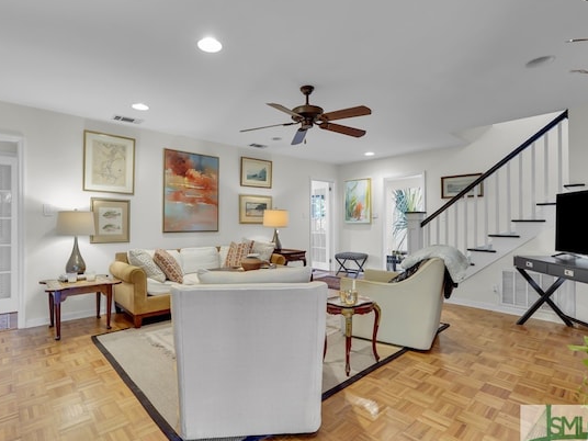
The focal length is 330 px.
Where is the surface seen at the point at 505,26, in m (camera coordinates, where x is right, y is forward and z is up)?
(1.38, 2.21, 1.27)

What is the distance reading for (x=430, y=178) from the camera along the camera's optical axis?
5880mm

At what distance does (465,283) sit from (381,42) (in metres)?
3.85

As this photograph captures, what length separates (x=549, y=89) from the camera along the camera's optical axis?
3.29m

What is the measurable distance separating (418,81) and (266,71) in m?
1.40

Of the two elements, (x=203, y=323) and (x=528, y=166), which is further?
(x=528, y=166)

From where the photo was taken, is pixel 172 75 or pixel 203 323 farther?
pixel 172 75

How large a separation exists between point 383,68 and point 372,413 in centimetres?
259

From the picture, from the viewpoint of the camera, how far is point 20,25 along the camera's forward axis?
6.91ft

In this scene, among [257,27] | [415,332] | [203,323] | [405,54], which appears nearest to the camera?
[203,323]

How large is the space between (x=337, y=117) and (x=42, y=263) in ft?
12.0

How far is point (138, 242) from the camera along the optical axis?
4.46 meters

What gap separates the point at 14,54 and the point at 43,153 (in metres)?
1.50

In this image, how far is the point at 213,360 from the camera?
1.70m

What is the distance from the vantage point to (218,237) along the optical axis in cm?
534

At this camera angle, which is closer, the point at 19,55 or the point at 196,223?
the point at 19,55

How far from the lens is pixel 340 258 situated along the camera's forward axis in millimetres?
6753

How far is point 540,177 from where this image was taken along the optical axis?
4543 mm

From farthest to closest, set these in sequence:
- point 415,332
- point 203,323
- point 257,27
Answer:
point 415,332 → point 257,27 → point 203,323

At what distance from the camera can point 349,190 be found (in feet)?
23.6

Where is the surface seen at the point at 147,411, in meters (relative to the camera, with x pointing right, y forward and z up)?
(-0.93, 2.06, -1.21)

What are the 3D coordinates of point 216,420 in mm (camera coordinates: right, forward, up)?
(-419, 1764, -1077)

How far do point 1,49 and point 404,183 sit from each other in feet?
19.6
